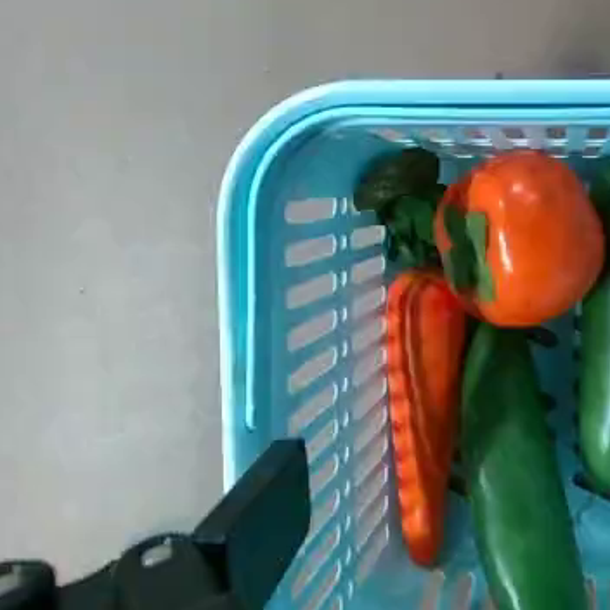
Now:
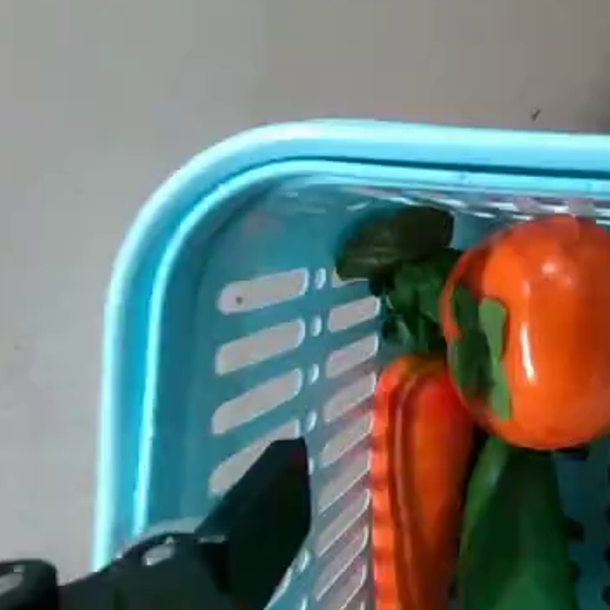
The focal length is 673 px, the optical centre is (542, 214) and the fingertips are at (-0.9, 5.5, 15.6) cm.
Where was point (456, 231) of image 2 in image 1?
[442, 170]
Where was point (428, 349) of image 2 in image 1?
[425, 264]
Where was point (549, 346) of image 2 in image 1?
[521, 245]
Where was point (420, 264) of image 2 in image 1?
[415, 196]
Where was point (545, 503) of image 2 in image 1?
[524, 371]
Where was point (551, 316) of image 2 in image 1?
[521, 222]
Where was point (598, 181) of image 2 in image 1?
[547, 110]
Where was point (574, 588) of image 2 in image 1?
[551, 445]
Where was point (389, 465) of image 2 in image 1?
[401, 352]
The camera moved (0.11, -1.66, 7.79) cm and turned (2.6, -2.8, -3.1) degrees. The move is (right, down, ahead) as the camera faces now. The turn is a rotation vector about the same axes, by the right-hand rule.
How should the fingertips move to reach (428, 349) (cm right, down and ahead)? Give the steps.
In image 1: (425, 264)
Lens distortion: small
Without the rotation = (425, 264) rotated by (-2.6, 2.8, 3.1) degrees = (455, 289)
Disparity in y = 289 − 349 = -60 px
Pixels from centre = 289 − 214 = 75 px
Depth = (focal length × move down − pixels from centre × move ahead) / disparity = (673 × (-1.66) − 75 × 7.79) / (-60) = (-1117.18 − 584.25) / (-60) = -1701.43 / (-60) = 28.4 cm
Right of the camera = (x − centre x) × depth / focal length = (428 − 542) × 28.4 / 673 = -4.8 cm
Down from the camera = (y − centre y) × depth / focal length = (349 − 214) × 28.4 / 673 = 5.7 cm
Offset = (right, down, depth) − fingertips = (-4.8, 5.7, 28.4) − (-0.9, 5.5, 15.6) = (-3.9, 0.2, 12.8) cm
Would the fingertips close on that exact spot? no
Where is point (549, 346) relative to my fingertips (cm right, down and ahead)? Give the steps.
In image 1: (521, 245)
Lens distortion: small
Without the rotation = (521, 245) rotated by (-2.6, 2.8, 3.1) degrees = (551, 275)
Disparity in y = 275 − 346 = -71 px
Pixels from centre = 275 − 214 = 61 px
Depth = (focal length × move down − pixels from centre × move ahead) / disparity = (673 × (-1.66) − 61 × 7.79) / (-71) = (-1117.18 − 475.19) / (-71) = -1592.37 / (-71) = 22.4 cm
Right of the camera = (x − centre x) × depth / focal length = (549 − 542) × 22.4 / 673 = 0.2 cm
Down from the camera = (y − centre y) × depth / focal length = (346 − 214) × 22.4 / 673 = 4.4 cm
Offset = (right, down, depth) − fingertips = (0.2, 4.4, 22.4) − (-0.9, 5.5, 15.6) = (1.1, -1.1, 6.8) cm
Would the fingertips close on that exact spot? no
